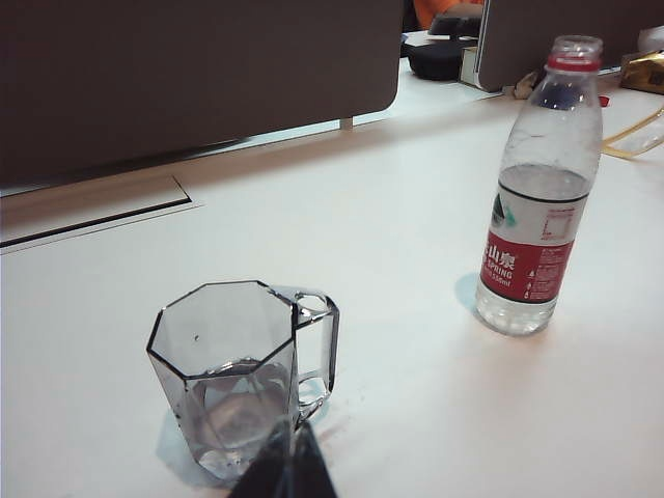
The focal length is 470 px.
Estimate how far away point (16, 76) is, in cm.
54.1
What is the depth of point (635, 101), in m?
0.966
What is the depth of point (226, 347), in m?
0.309
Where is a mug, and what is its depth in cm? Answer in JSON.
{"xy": [222, 352], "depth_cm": 31.0}
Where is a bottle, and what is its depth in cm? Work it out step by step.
Pixel: (550, 163)
Edge pixels: (499, 331), (587, 36)
Size in the image = sqrt((587 - 499)^2 + (331 - 36)^2) = 308 px
Physical size ≈ 22.6 cm
Distance = focal length * physical size / size in the image = 470 * 22.6 / 308 = 34.5 cm
